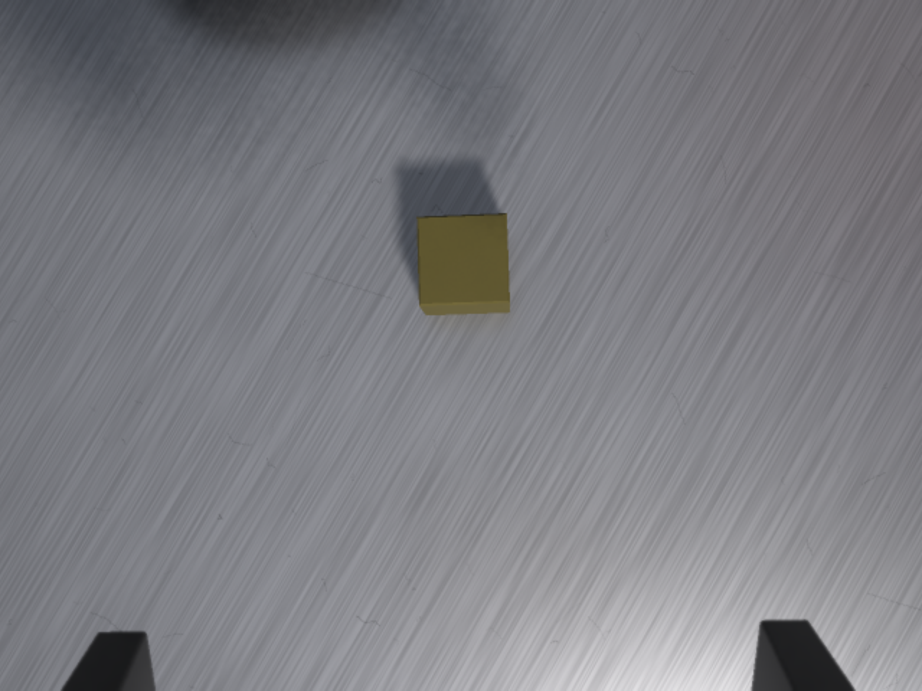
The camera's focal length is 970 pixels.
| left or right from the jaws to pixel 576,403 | right |
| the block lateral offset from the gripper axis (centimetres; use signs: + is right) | +0.4 |
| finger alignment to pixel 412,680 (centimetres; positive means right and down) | (-1.2, +10.2) |
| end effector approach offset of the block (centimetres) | 14.7 |
